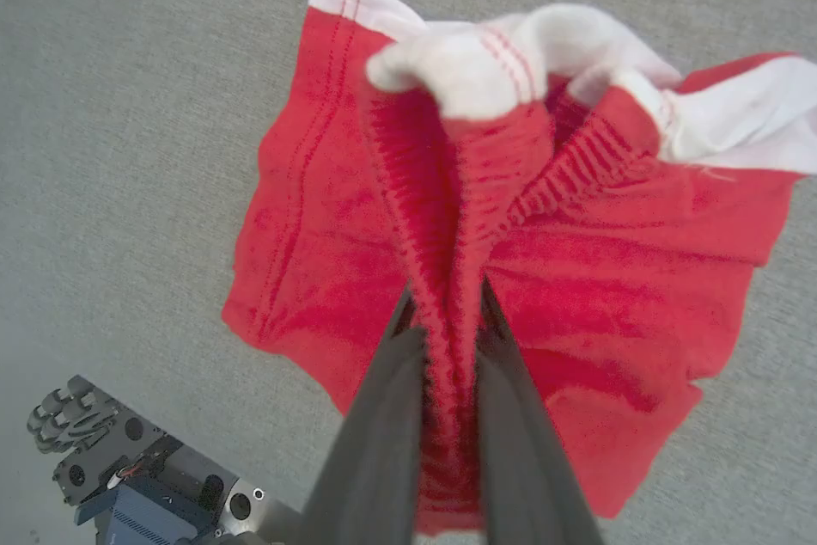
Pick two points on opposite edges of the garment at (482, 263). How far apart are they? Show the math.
Actual size: about 19.6 cm
Edges: (249, 209), (739, 323)
Size in the image = sqrt((739 - 249)^2 + (323 - 209)^2) = 503 px
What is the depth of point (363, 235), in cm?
17.3
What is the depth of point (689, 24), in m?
0.152
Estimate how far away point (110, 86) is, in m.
0.201
